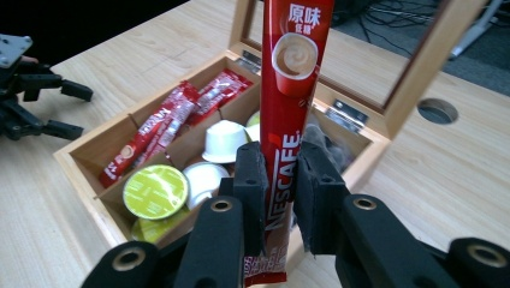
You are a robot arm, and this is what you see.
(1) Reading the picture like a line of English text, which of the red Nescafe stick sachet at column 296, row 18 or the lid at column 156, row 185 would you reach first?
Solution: the lid
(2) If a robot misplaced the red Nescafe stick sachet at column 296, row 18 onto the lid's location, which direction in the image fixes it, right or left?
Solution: right
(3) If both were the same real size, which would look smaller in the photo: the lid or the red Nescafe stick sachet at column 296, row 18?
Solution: the lid
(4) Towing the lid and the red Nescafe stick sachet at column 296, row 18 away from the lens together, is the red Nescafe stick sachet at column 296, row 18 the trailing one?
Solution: yes
